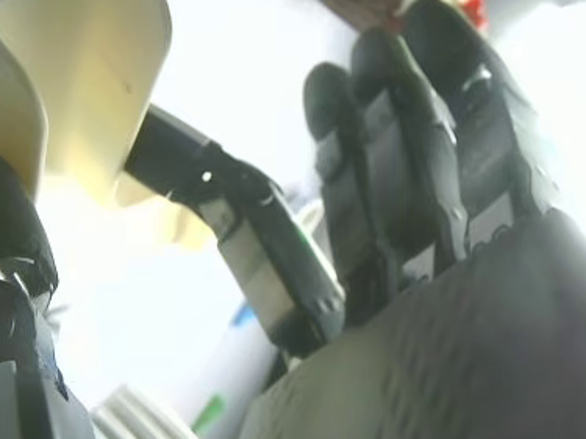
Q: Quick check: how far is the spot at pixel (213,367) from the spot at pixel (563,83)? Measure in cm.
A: It's about 35.5 centimetres.
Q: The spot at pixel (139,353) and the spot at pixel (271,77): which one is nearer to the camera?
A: That's the spot at pixel (271,77).
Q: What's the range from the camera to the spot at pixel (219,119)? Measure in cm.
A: The spot at pixel (219,119) sits about 24.6 centimetres away.
